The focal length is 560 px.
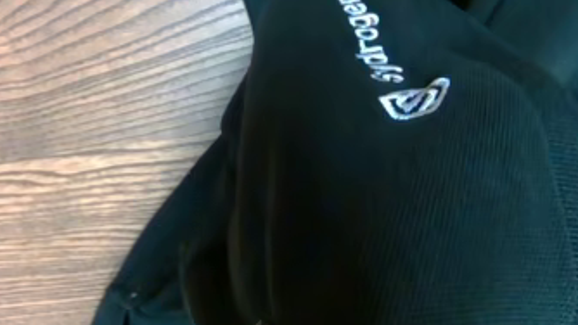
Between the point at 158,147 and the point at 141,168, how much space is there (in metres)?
0.02

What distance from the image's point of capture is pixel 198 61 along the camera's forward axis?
0.35m

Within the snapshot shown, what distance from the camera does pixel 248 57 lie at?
1.134 feet

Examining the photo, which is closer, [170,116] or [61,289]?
[170,116]

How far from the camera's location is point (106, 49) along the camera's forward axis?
35.1cm

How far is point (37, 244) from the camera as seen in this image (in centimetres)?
38.1

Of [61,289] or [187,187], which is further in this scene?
[61,289]

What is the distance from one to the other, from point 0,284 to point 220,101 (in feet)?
0.66

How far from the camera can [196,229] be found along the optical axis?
0.36m

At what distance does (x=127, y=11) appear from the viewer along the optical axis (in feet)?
1.13

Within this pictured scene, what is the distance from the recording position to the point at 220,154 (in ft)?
1.16

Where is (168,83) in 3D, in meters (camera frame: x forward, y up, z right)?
(0.353, 0.049, -0.075)

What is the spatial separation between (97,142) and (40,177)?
0.05 metres

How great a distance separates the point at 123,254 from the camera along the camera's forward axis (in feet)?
1.24

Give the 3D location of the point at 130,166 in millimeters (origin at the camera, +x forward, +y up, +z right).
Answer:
(365, -3, -102)

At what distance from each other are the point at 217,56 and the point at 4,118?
14.6 centimetres

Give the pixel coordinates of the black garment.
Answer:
(438, 254)
